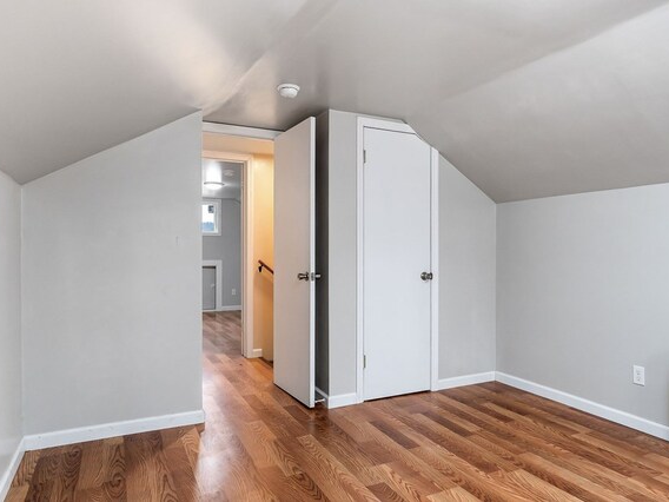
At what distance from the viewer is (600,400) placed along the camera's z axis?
3.06m

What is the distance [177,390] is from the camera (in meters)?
2.92

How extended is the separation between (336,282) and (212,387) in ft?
4.61

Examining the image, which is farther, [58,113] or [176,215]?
[176,215]

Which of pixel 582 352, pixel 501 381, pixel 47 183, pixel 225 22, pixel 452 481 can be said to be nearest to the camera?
pixel 225 22

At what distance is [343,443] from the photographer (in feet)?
8.75

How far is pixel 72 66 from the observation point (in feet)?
4.63

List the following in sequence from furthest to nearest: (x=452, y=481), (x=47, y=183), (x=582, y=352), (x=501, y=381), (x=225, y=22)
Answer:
(x=501, y=381) → (x=582, y=352) → (x=47, y=183) → (x=452, y=481) → (x=225, y=22)

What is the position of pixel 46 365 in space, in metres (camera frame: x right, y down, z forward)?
(-1.61, 0.64, 2.65)

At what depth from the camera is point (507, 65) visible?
8.13 feet

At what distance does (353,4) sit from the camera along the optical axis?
191 centimetres

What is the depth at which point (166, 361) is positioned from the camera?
2.90 metres

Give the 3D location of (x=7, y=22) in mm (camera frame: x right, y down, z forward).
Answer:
(-706, -493, 1023)

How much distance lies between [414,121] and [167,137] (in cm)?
176

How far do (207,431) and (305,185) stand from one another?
5.67 ft

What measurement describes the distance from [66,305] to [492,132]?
9.46 feet

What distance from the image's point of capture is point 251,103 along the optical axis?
3123 millimetres

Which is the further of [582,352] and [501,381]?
[501,381]

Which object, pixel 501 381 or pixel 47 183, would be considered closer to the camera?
pixel 47 183

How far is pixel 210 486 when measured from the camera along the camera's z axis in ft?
7.22

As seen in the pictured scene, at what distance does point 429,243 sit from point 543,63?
1610mm

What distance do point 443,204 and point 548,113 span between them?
3.86 ft

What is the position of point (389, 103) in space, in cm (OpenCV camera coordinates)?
(37, -101, 316)
